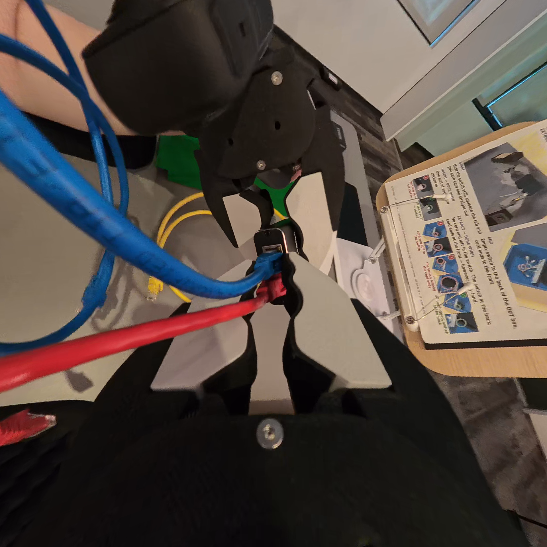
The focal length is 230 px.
Say the depth of the point at (408, 161).
1. 3239 millimetres 2. 5236 millimetres 3. 2004 millimetres
1
Can you see whether the point at (334, 234) or the point at (505, 408) is farther from the camera?
1. the point at (505, 408) 2. the point at (334, 234)
1
is the camera less than 100 millimetres away from the point at (82, 269)
1. No 2. Yes
1
Is it the point at (447, 292) or the point at (343, 204) that's closer to the camera?
1. the point at (447, 292) 2. the point at (343, 204)
1
how far is the point at (469, 189) from the point at (447, 292) in real life
1. 231 millimetres 2. 161 millimetres 3. 332 millimetres 4. 477 millimetres
2
Give the depth of the point at (469, 189) relative to the camera.
1. 171 millimetres 2. 347 millimetres 3. 703 millimetres
2
